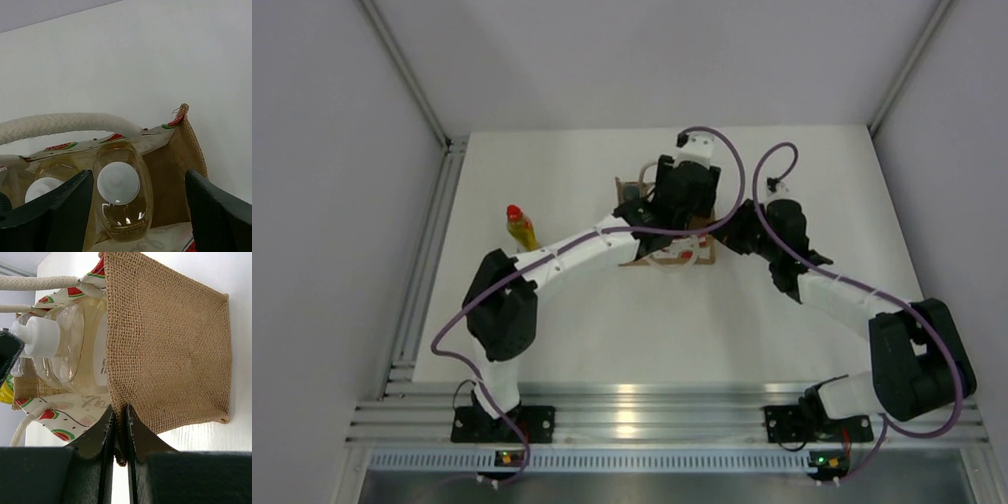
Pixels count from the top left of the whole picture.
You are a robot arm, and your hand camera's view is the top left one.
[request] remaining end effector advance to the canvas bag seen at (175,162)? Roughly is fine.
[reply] 13 cm.
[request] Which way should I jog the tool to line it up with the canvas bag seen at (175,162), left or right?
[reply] Right.
